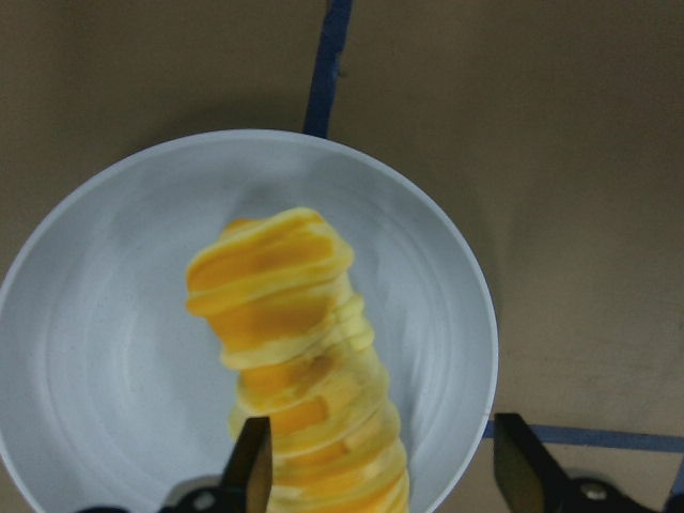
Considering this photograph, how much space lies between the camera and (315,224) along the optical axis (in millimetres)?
177

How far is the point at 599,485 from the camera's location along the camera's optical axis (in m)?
0.107

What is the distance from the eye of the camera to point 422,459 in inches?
9.12

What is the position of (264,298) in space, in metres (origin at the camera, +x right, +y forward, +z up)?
(-0.027, 0.170, -0.014)

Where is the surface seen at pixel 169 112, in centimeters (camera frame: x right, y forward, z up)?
(-6.9, 19.5, 5.6)

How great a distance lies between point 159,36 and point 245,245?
8.8cm

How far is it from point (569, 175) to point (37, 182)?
0.740 ft

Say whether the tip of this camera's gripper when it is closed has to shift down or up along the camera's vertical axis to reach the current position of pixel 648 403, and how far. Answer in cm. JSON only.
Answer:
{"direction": "down", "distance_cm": 2.1}

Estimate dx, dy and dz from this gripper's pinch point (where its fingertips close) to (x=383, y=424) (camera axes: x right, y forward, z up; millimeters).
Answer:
(3, 27, -6)

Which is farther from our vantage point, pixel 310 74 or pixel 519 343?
pixel 519 343

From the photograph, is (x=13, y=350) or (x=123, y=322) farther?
(x=123, y=322)

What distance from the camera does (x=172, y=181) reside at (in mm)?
184

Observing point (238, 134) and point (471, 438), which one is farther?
point (471, 438)

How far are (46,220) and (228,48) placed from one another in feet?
0.302

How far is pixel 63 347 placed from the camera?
19.8 centimetres

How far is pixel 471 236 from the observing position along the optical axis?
0.746 ft

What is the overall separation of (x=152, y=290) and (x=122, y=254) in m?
0.019

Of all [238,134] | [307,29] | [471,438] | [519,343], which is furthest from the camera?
[519,343]

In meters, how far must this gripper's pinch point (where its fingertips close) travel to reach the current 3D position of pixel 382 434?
0.027

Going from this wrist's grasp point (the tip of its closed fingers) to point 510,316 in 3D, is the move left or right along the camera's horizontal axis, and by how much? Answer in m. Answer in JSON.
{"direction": "right", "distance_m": 0.068}

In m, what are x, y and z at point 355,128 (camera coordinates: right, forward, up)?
(0.005, 0.208, 0.053)

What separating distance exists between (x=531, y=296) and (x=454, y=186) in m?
0.068

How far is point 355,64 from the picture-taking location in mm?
202

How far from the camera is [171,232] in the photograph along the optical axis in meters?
0.202

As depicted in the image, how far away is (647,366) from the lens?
0.855 feet

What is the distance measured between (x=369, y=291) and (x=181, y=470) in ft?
0.389

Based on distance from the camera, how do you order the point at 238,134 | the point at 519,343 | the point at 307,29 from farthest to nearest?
the point at 519,343 > the point at 307,29 > the point at 238,134
